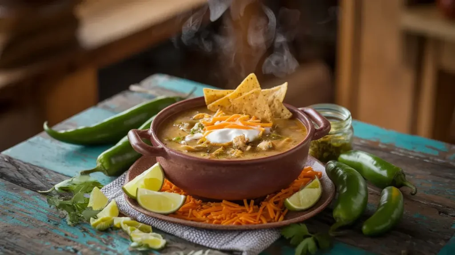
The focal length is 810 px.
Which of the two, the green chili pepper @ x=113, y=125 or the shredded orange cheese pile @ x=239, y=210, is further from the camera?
The green chili pepper, by depth.
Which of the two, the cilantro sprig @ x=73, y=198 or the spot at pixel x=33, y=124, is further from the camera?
The spot at pixel x=33, y=124, by depth.
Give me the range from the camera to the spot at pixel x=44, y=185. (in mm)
About 888 mm.
